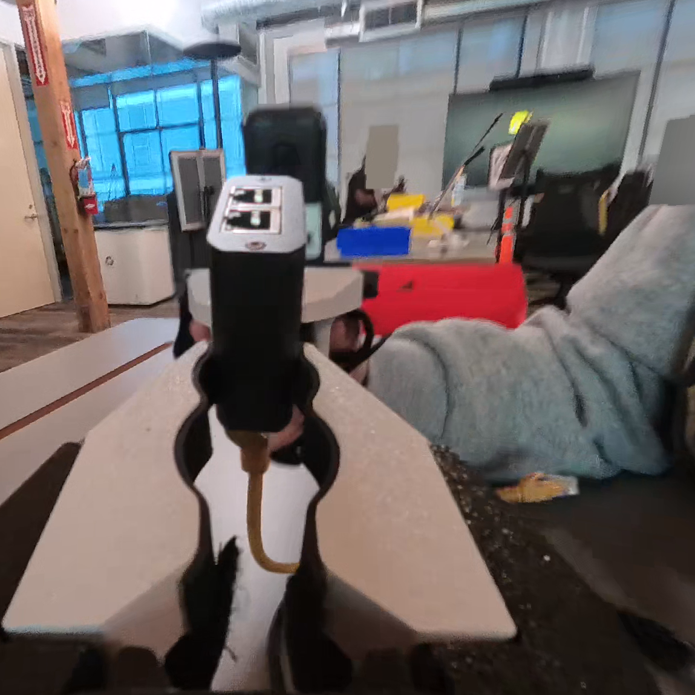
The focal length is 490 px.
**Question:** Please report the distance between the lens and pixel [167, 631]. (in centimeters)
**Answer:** It's about 6.3 cm away.

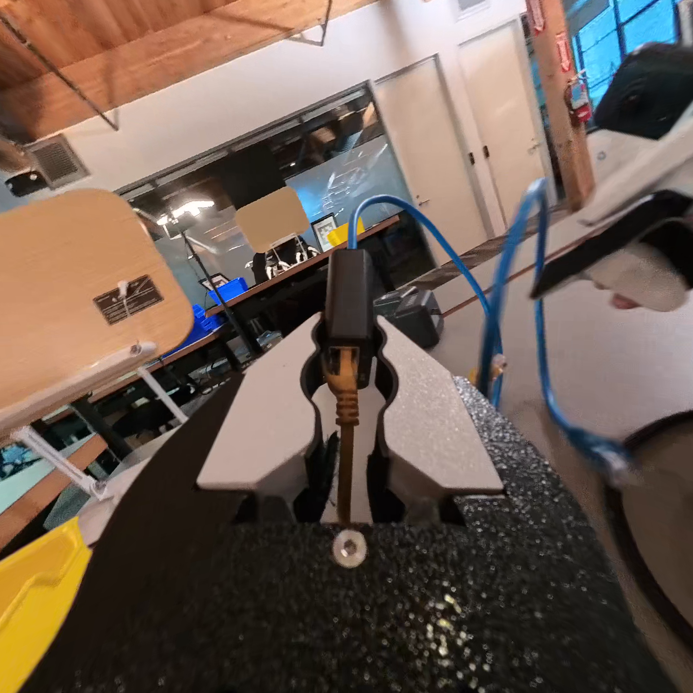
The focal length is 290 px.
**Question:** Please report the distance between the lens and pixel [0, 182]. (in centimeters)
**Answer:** It's about 282.2 cm away.

